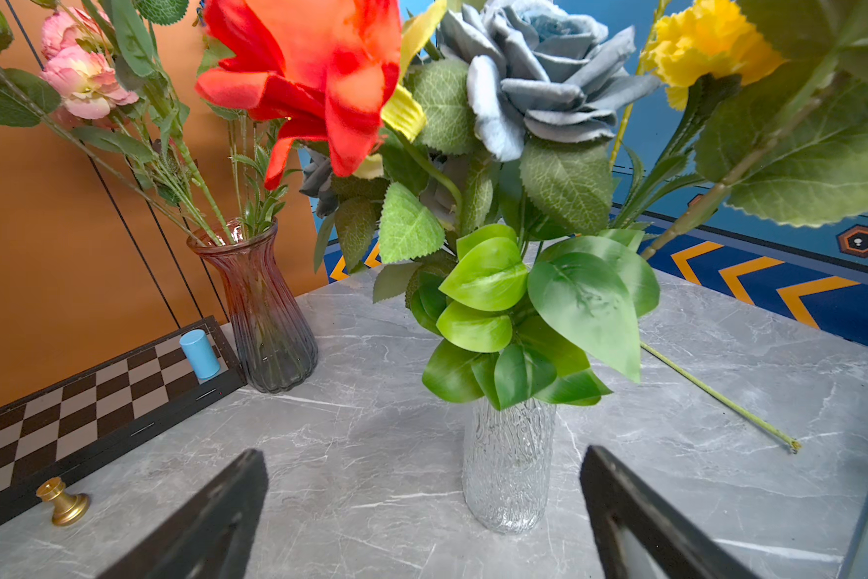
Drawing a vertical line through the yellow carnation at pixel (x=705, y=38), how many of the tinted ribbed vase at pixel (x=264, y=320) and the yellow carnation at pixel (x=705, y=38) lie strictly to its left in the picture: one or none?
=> one
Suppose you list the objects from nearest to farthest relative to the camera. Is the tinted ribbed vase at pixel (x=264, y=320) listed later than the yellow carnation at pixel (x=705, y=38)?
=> yes
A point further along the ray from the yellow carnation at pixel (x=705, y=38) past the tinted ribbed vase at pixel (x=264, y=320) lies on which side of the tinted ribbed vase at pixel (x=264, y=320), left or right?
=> left
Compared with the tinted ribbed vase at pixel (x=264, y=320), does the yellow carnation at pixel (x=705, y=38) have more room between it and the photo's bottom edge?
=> yes
